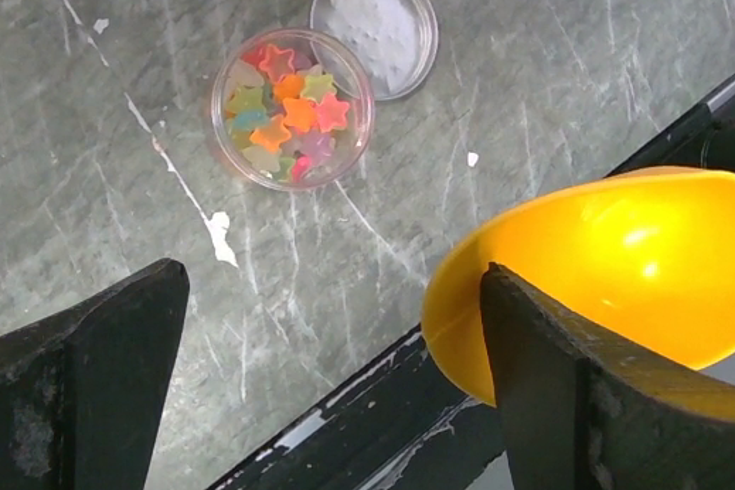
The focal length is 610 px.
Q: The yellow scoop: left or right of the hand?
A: right
